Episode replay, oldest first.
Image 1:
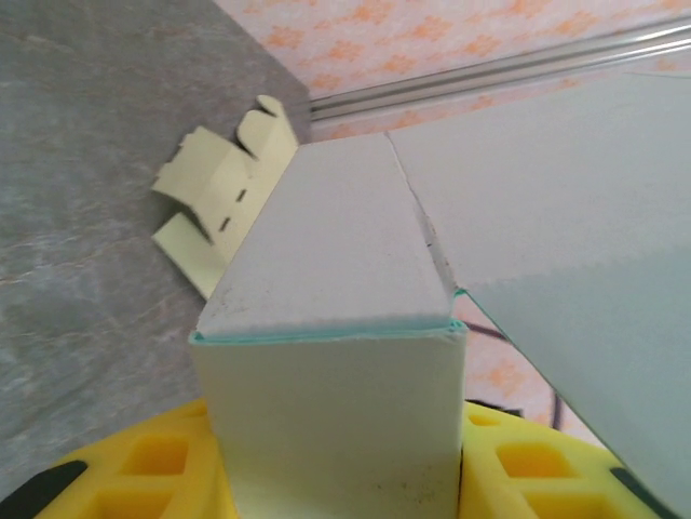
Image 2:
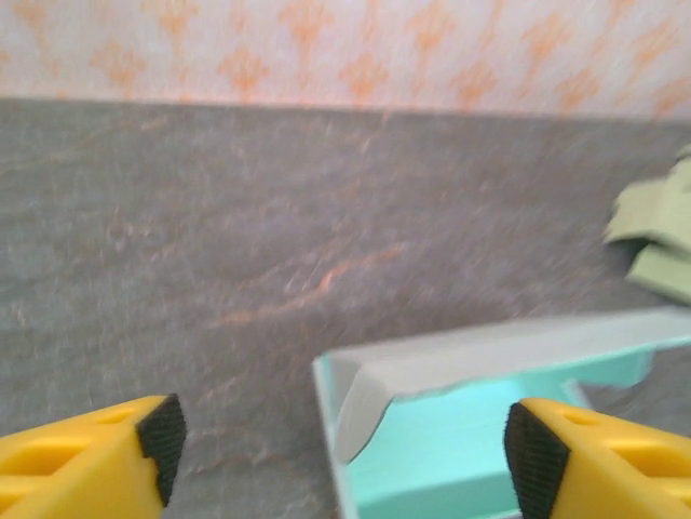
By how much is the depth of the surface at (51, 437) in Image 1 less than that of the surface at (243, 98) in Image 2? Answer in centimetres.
24.3
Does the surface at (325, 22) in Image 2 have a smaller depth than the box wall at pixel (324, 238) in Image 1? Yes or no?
No.
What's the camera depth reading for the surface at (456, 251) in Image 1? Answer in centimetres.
7.2
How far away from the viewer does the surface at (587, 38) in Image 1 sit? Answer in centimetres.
61.2
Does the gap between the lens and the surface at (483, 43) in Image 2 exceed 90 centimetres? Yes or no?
No.
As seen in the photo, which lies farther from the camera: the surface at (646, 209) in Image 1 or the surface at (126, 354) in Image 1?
surface at (126, 354) in Image 1
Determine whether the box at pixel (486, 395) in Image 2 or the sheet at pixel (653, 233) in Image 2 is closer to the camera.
box
